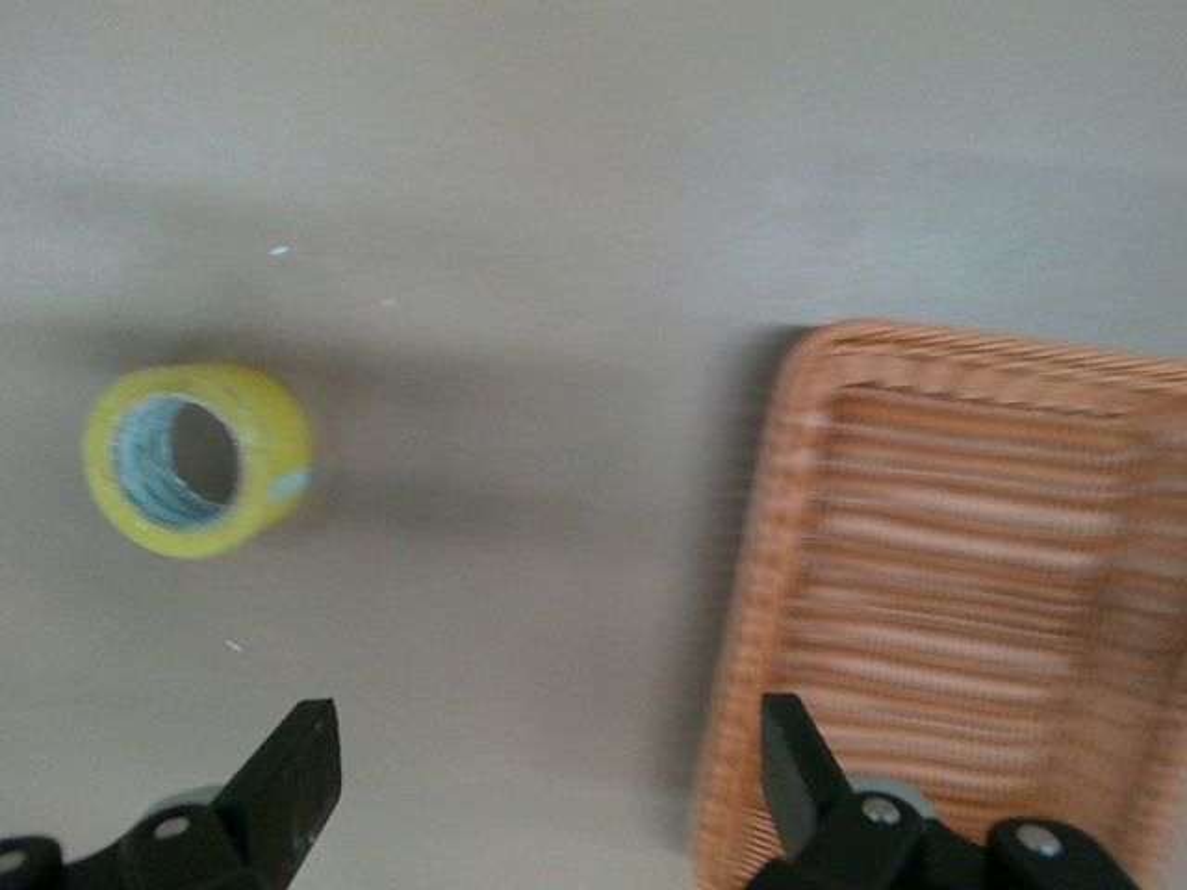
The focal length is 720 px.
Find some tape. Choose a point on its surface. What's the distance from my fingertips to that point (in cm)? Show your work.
Where the fingertips would meet: pixel (550, 709), depth ≈ 16.4 cm
Tape: pixel (141, 492), depth ≈ 39.2 cm
Forward = object depth - fingertip depth = 39.2 - 16.4 = 22.8 cm
Right of the fingertips ≈ -24.1 cm
Down from the fingertips ≈ -3.5 cm
Distance = √(forward² + right² + down²) = √(22.8² + (-24.1)² + (-3.5)²) = 33.4 cm
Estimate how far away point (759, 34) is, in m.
0.361
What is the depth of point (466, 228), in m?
0.390
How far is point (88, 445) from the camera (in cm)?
37.8
